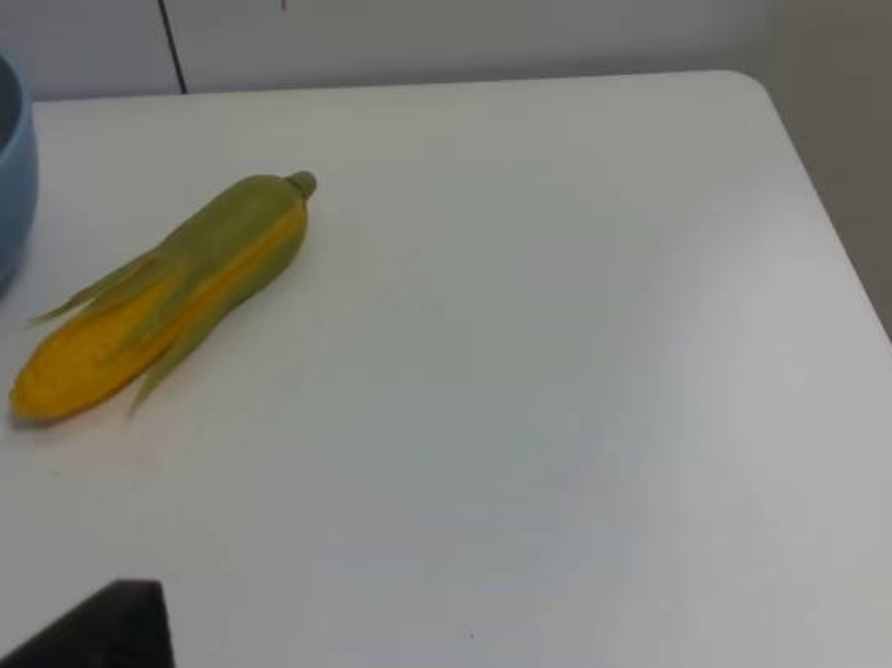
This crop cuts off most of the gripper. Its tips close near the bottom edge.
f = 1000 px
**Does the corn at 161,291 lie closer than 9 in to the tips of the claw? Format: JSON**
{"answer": false}

